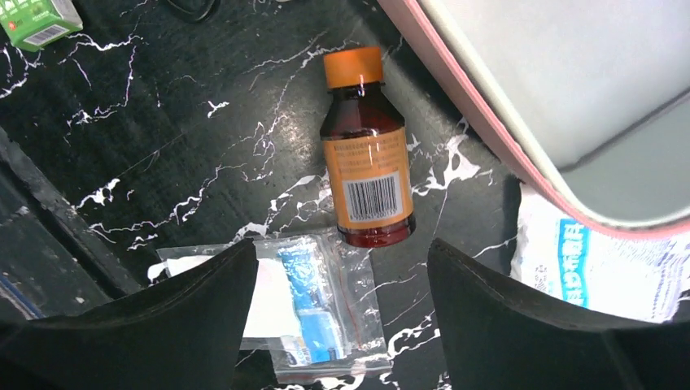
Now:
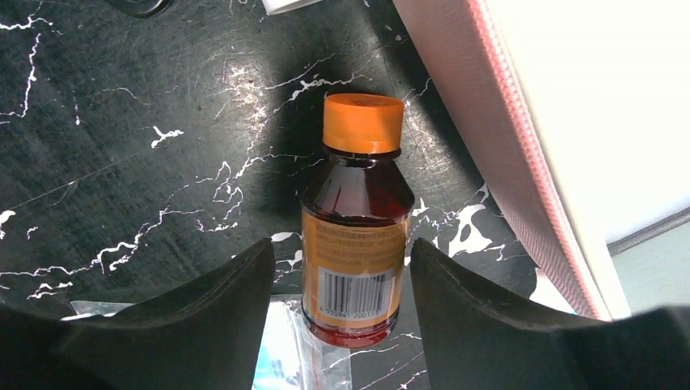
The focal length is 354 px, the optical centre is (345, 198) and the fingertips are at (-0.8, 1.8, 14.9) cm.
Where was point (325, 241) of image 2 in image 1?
[342, 156]
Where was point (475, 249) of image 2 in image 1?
[467, 176]
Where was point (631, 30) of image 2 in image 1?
out of view
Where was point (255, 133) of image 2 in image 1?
[279, 96]
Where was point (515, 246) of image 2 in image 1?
[501, 169]
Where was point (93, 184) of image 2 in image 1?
[170, 151]
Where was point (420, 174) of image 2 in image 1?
[408, 113]
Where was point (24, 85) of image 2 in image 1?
[126, 83]
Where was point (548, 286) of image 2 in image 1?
[535, 200]
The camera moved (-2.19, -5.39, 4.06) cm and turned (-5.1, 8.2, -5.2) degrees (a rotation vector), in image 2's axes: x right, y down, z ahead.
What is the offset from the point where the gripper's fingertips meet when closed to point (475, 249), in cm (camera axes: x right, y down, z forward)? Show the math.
Match in image 1: (467, 176)
Lens distortion: small
With the camera's turn undone = (467, 176) rotated by (5.1, -8.2, 5.2) degrees = (416, 154)
Parallax in y = 154 - 249 = -95 px
Pixels from centre = 154 - 198 = -44 px
Depth = (focal length · move down - pixels from centre · move ahead) / parallax = (354 · (-5.39) - (-44) · 4.06) / (-95) = (-1908.06 - (-178.64)) / (-95) = -1729.42 / (-95) = 18.2 cm
Right of the camera = (x - centre x) · depth / focal length = (475 - 345) · 18.2 / 354 = 6.7 cm
Down from the camera = (y - centre y) · depth / focal length = (249 - 198) · 18.2 / 354 = 2.6 cm
From the fingertips = (right, down, depth) - fingertips = (6.7, 2.6, 18.2) - (-0.8, 1.8, 14.9) = (7.5, 0.8, 3.3) cm
If I closed now, would that point be between the fingertips? no
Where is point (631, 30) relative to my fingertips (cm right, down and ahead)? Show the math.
Match in image 1: out of view, so can't triangulate
Depth ≈ 13.2 cm
Right of the camera ≈ 10.8 cm
Down from the camera ≈ -6.4 cm
From the fingertips = (right, down, depth) - fingertips = (10.8, -6.4, 13.2) - (-0.8, 1.8, 14.9) = (11.6, -8.2, -1.7) cm
If I closed now, would that point be between the fingertips? no
